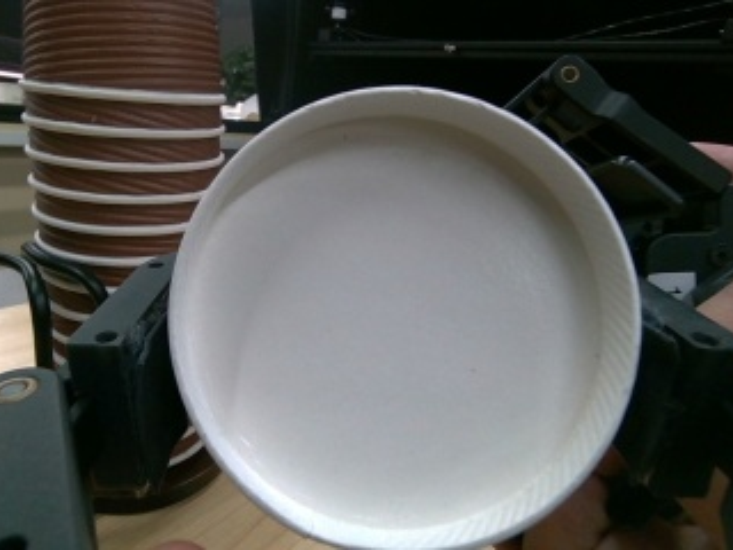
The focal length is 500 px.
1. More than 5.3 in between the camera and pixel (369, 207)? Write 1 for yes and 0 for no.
0
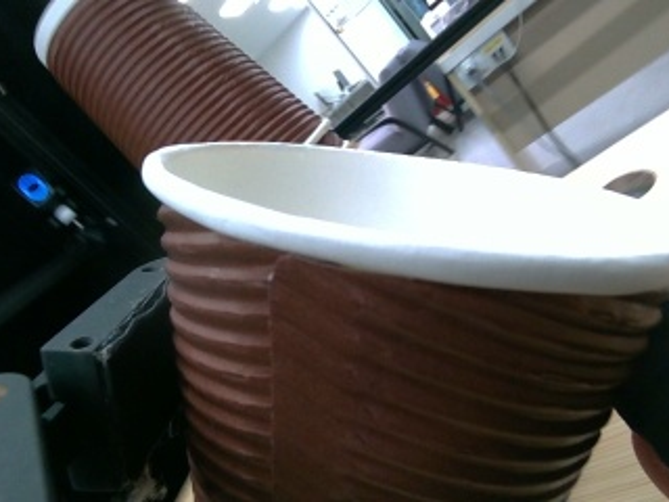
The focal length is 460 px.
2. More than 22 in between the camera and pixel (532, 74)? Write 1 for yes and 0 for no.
1
